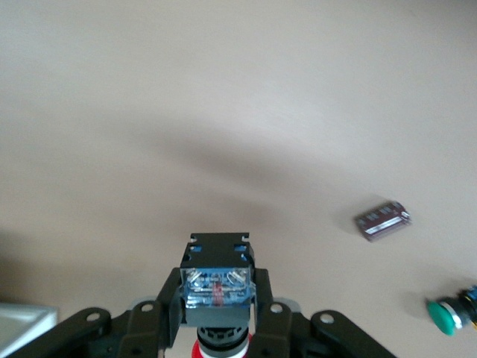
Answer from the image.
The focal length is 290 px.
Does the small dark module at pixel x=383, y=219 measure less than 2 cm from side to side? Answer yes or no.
No

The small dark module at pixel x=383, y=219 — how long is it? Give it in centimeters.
5.6 cm

